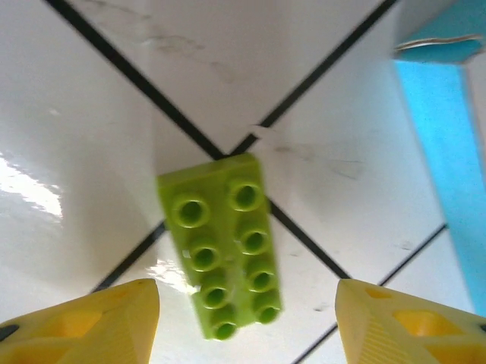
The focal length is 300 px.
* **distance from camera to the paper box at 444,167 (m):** 0.111
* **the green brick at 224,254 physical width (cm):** 3.1
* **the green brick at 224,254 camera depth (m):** 0.099
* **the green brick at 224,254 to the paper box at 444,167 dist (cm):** 8.8
